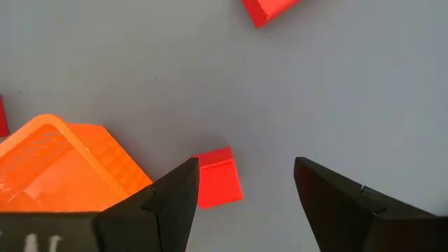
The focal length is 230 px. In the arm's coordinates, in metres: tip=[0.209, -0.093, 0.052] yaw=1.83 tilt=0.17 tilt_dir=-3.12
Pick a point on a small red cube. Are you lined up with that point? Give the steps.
Small red cube: at (220, 186)
Where the gripper would land: (235, 137)
Gap right in the image: about -0.012 m
Gap up in the image: about -0.025 m
Image right, in the arm's axes = (cos(yaw), sin(yaw)) = (cos(1.83), sin(1.83)) = (-0.256, 0.967)
Image up, in the arm's axes = (-sin(yaw), cos(yaw)) = (-0.967, -0.256)
Move = gap right * image right + gap up * image up = -0.012 * (-0.256, 0.967) + (-0.025) * (-0.967, -0.256) = (0.027, -0.005) m
New position = tip + move = (0.209, -0.093) + (0.027, -0.005) = (0.236, -0.098) m
Length of the move = sqrt(0.027^2 + (-0.005)^2) = 0.027 m
Lined up (within 0.02 m)? 0.027 >= 0.02, so no
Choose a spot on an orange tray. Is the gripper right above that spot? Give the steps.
Orange tray: at (71, 171)
Where the gripper would land: (235, 137)
Gap right in the image: about -0.120 m
Gap up in the image: about -0.025 m
Image right, in the arm's axes = (cos(yaw), sin(yaw)) = (cos(1.83), sin(1.83)) = (-0.256, 0.967)
Image up, in the arm's axes = (-sin(yaw), cos(yaw)) = (-0.967, -0.256)
Move = gap right * image right + gap up * image up = -0.120 * (-0.256, 0.967) + (-0.025) * (-0.967, -0.256) = (0.055, -0.110) m
New position = tip + move = (0.209, -0.093) + (0.055, -0.110) = (0.264, -0.203) m
Length of the move = sqrt(0.055^2 + (-0.110)^2) = 0.123 m
Lined up (within 0.02 m)? 0.123 >= 0.02, so no
